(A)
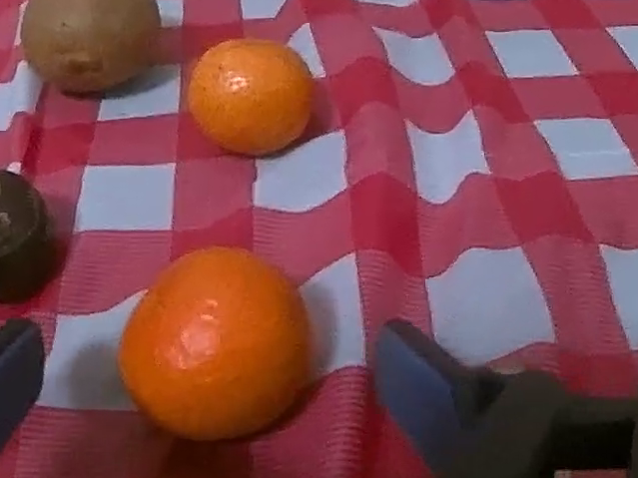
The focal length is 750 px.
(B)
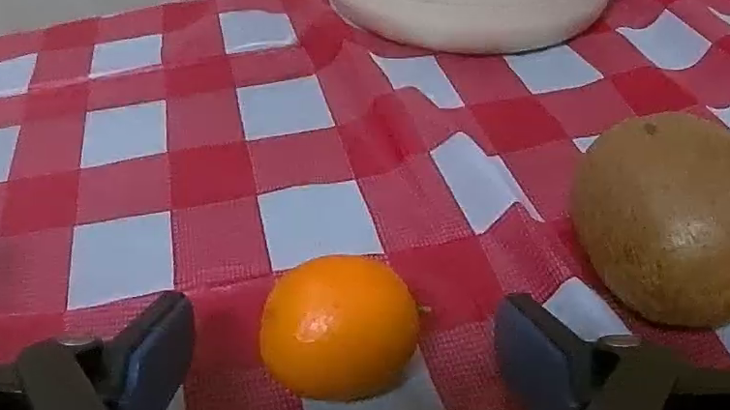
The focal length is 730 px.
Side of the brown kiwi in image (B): right.
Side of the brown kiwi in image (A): left.
